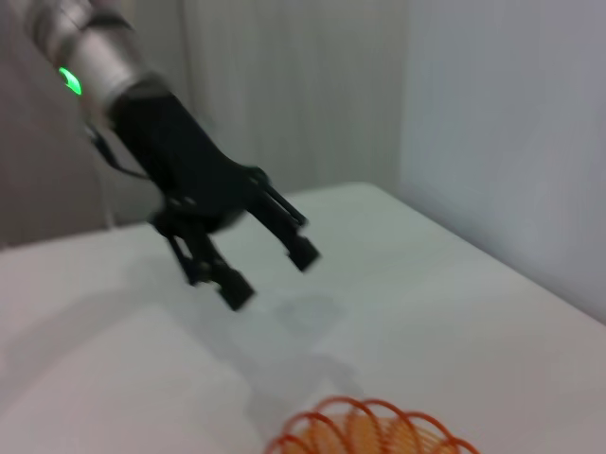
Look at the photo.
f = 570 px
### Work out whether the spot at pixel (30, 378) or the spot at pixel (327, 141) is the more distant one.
The spot at pixel (327, 141).

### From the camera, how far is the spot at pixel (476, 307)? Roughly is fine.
60 centimetres.

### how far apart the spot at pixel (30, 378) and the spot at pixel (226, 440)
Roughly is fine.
19 centimetres.

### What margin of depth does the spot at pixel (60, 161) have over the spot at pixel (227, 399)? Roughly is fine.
141 centimetres.

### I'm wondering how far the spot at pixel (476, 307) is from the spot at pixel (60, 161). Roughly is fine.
165 centimetres.

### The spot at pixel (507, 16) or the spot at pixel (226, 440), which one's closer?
The spot at pixel (226, 440).

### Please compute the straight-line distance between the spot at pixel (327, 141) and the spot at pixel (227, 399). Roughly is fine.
71 centimetres.

